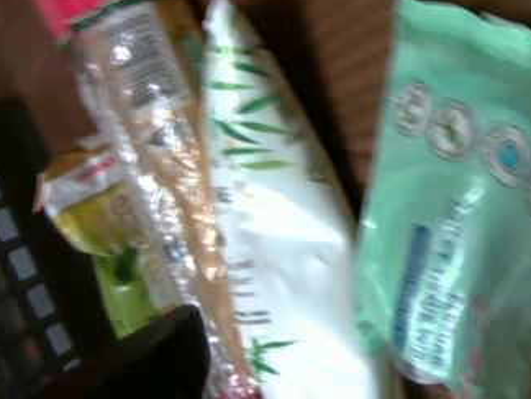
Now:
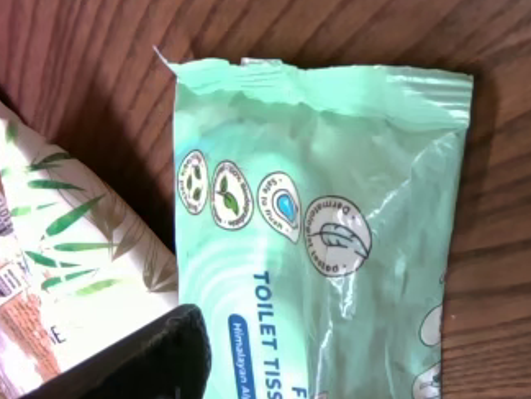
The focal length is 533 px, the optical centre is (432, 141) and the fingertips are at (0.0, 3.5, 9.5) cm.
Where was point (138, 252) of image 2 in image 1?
[307, 144]
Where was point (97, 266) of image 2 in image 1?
[273, 148]
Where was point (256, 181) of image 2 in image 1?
[486, 127]
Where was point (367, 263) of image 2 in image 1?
out of view
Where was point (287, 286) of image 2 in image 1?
[480, 218]
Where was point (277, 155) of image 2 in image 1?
[513, 110]
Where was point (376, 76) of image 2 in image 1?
out of view
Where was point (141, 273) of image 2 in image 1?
[305, 162]
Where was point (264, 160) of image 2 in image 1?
[498, 111]
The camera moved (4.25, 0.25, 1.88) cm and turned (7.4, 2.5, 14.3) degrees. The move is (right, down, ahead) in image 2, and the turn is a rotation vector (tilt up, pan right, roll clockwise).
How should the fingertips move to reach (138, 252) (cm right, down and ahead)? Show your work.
Same point in image 1: (307, 144)
Lens distortion: small
Corrected for the turn = (307, 144) rotated by (-7.4, -2.5, -14.3) degrees = (294, 248)
Shift in x = 294 - 138 = 156 px
Pixels from centre = 294 - 432 = -138 px
Depth = (focal length * move right - pixels from centre * move ahead) / shift = (533 * 4.25 - (-138) * 1.88) / 156 = (2265.25 - (-259.44)) / 156 = 2524.69 / 156 = 16.2 cm
Right of the camera = (x - centre x) * depth / focal length = (138 - 432) * 16.2 / 533 = -8.9 cm
Down from the camera = (y - centre y) * depth / focal length = (252 - 141) * 16.2 / 533 = 3.4 cm
From the fingertips = (right, down, depth) - fingertips = (-8.9, 3.4, 16.2) - (0.0, 3.5, 9.5) = (-8.9, -0.1, 6.7) cm
Between the fingers? no
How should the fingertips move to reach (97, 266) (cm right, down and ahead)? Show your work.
Same point in image 1: (273, 148)
Lens distortion: small
Corrected for the turn = (273, 148) rotated by (-7.4, -2.5, -14.3) degrees = (261, 261)
Shift in x = 261 - 97 = 164 px
Pixels from centre = 261 - 432 = -171 px
Depth = (focal length * move right - pixels from centre * move ahead) / shift = (533 * 4.25 - (-171) * 1.88) / 164 = (2265.25 - (-321.48)) / 164 = 2586.73 / 164 = 15.8 cm
Right of the camera: about -10.1 cm
Down from the camera: about 3.8 cm
From the fingertips = (right, down, depth) - fingertips = (-10.1, 3.8, 15.8) - (0.0, 3.5, 9.5) = (-10.1, 0.3, 6.3) cm
Between the fingers? no
